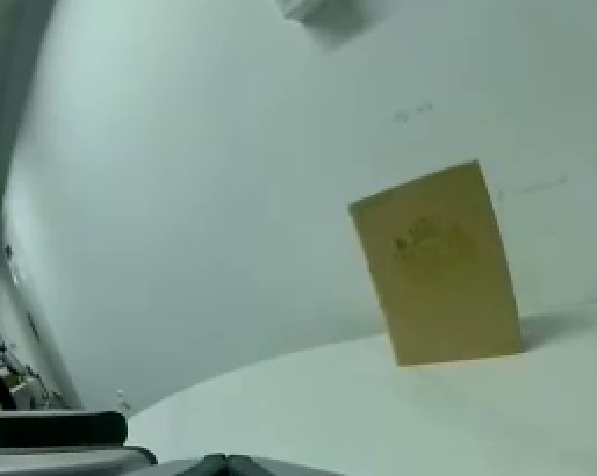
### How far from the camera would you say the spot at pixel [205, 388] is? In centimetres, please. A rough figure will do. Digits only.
60

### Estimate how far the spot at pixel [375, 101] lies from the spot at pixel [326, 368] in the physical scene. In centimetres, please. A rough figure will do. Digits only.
43

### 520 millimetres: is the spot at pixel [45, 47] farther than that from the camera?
yes

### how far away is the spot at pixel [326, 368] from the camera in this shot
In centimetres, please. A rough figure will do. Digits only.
53

